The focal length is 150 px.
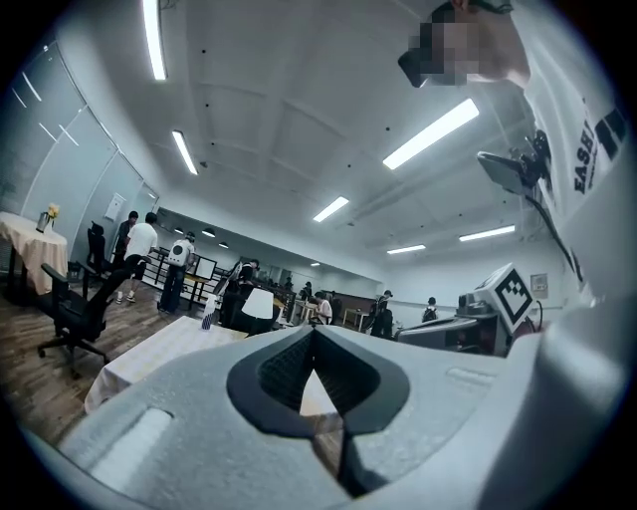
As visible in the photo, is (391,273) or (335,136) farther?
(391,273)

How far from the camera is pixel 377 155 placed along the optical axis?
7.610 feet

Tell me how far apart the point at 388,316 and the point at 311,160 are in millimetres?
4018

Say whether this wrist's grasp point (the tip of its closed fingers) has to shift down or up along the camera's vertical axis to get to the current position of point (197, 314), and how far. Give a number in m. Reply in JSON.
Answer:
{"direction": "down", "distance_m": 1.288}

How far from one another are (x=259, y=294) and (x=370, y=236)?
464.9 centimetres

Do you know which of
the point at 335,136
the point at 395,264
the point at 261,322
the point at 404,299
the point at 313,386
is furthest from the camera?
the point at 395,264

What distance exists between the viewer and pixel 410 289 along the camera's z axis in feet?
15.25

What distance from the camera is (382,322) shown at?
3369mm

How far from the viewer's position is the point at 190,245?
237.3 centimetres

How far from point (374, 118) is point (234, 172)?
3.66 m

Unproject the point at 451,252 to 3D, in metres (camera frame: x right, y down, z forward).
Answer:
(4.225, -0.005, 3.742)

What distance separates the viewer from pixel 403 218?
354.6 centimetres

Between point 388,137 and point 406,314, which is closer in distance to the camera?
point 388,137

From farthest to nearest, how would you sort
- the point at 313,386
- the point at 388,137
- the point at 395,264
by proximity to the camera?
1. the point at 395,264
2. the point at 388,137
3. the point at 313,386

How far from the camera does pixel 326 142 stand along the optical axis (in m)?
2.41

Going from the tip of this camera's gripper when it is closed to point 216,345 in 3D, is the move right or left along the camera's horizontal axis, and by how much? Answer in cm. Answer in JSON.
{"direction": "left", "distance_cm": 56.5}

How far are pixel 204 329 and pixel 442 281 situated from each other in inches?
217.12

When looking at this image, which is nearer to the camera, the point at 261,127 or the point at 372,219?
the point at 261,127

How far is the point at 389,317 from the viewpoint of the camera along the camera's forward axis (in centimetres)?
333.4

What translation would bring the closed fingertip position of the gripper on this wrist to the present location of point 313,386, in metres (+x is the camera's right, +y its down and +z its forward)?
(-0.018, 0.571, 0.453)

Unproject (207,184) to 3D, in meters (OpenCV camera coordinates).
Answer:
(-3.079, -1.948, 3.567)

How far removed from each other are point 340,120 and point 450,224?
3.46m

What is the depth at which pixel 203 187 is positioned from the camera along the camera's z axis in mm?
3517

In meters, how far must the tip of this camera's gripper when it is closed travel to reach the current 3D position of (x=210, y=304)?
1.03

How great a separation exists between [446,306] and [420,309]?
0.85 m

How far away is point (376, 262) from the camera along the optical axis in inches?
222.18

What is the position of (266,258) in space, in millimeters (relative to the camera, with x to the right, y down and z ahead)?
(-1937, 230, 5806)
